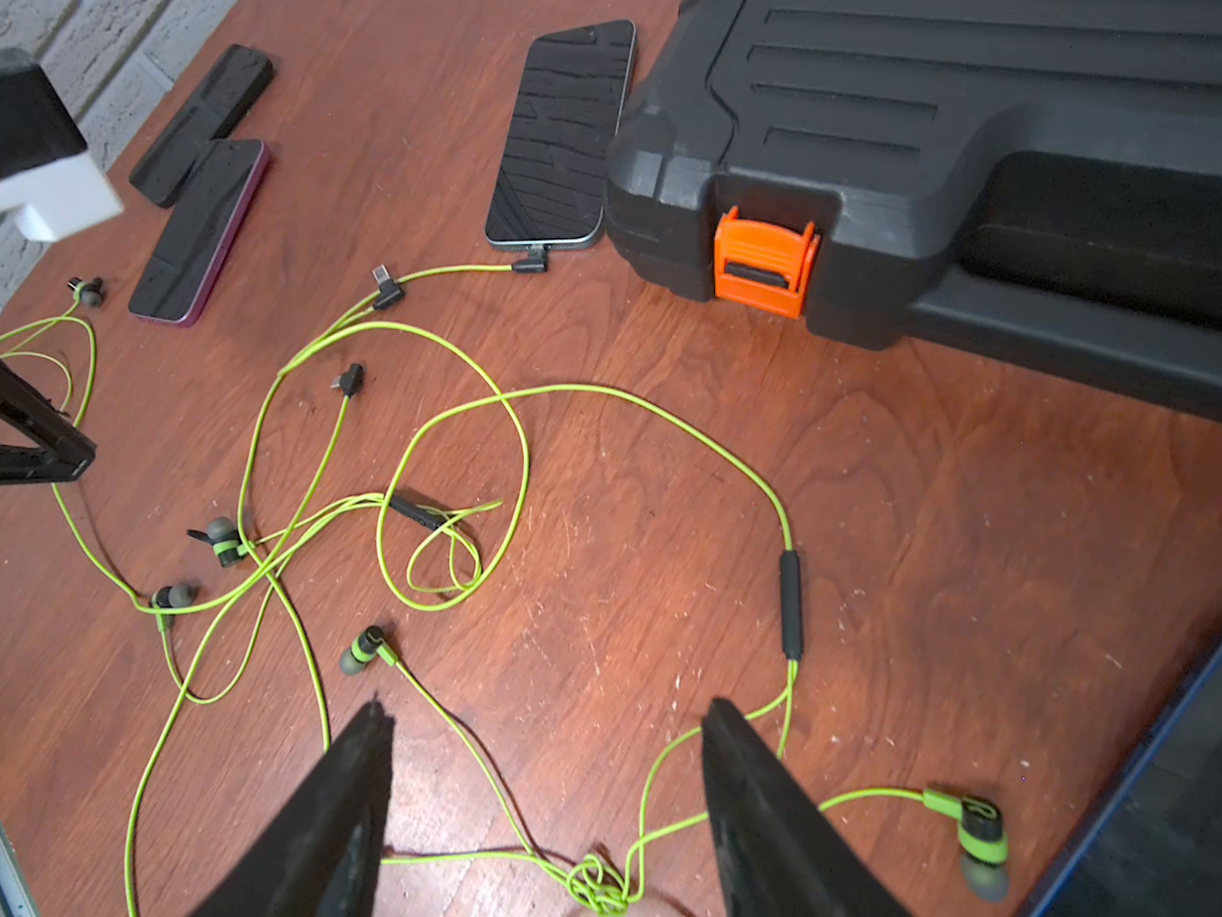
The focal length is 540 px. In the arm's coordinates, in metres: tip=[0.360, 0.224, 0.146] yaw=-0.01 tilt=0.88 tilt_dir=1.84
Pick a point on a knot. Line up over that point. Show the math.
Knot: at (594, 880)
Where the gripper would land: (657, 689)
Error right in the picture ≈ -0.025 m
Error up in the picture ≈ -0.059 m
Picture right, in the arm's axes = (cos(yaw), sin(yaw)) = (cos(-0.01), sin(-0.01)) = (1.000, -0.010)
Picture up, in the arm's axes = (-sin(yaw), cos(yaw)) = (0.010, 1.000)
Move = error right * picture right + error up * picture up = -0.025 * (1.000, -0.010) + (-0.059) * (0.010, 1.000) = (-0.026, -0.059) m
New position = tip + move = (0.360, 0.224) + (-0.026, -0.059) = (0.334, 0.165) m
Length of the move = sqrt((-0.026)^2 + (-0.059)^2) = 0.064 m
Lined up before moving (within 0.02 m)? 0.064 >= 0.02, so no
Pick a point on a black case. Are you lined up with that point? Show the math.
Black case: at (1014, 117)
Where the gripper would land: (657, 689)
Error right in the picture ≈ 0.126 m
Error up in the picture ≈ 0.151 m
Picture right, in the arm's axes = (cos(yaw), sin(yaw)) = (cos(-0.01), sin(-0.01)) = (1.000, -0.010)
Picture up, in the arm's axes = (-sin(yaw), cos(yaw)) = (0.010, 1.000)
Move = error right * picture right + error up * picture up = 0.126 * (1.000, -0.010) + 0.151 * (0.010, 1.000) = (0.128, 0.150) m
New position = tip + move = (0.360, 0.224) + (0.128, 0.150) = (0.488, 0.374) m
Length of the move = sqrt(0.128^2 + 0.150^2) = 0.197 m
Lined up (within 0.02 m)? 0.197 >= 0.02, so no
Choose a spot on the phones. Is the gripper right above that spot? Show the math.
Phones: at (559, 134)
Where the gripper would land: (657, 689)
Error right in the picture ≈ -0.037 m
Error up in the picture ≈ 0.270 m
Picture right, in the arm's axes = (cos(yaw), sin(yaw)) = (cos(-0.01), sin(-0.01)) = (1.000, -0.010)
Picture up, in the arm's axes = (-sin(yaw), cos(yaw)) = (0.010, 1.000)
Move = error right * picture right + error up * picture up = -0.037 * (1.000, -0.010) + 0.270 * (0.010, 1.000) = (-0.034, 0.270) m
New position = tip + move = (0.360, 0.224) + (-0.034, 0.270) = (0.326, 0.494) m
Length of the move = sqrt((-0.034)^2 + 0.270^2) = 0.272 m
Lined up (within 0.02 m)? 0.272 >= 0.02, so no
